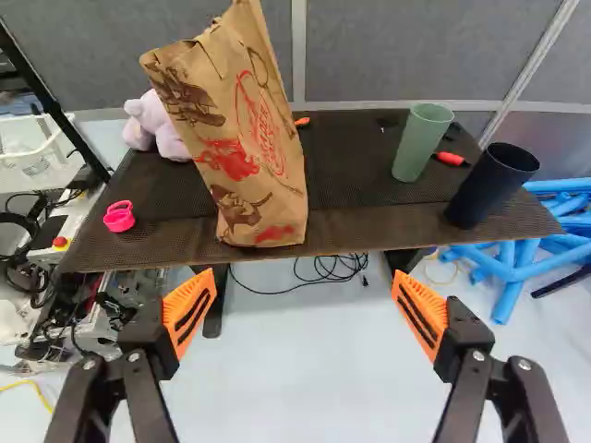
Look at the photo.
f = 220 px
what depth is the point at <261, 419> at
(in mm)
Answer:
Approximately 782 mm.
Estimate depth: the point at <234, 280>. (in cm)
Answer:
That's 110.4 cm.
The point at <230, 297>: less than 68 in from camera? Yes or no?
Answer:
yes
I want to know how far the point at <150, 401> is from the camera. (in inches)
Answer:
Roughly 3.4 in from the viewpoint.
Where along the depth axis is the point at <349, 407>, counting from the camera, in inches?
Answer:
I'd say 32.0 in.
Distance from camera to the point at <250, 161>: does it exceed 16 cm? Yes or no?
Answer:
yes
